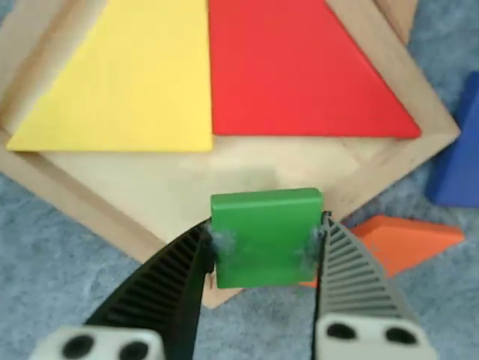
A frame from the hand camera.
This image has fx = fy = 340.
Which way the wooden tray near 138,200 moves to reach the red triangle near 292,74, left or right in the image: right.
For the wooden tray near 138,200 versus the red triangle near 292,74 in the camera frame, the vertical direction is down.
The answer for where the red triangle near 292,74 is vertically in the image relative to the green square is up.
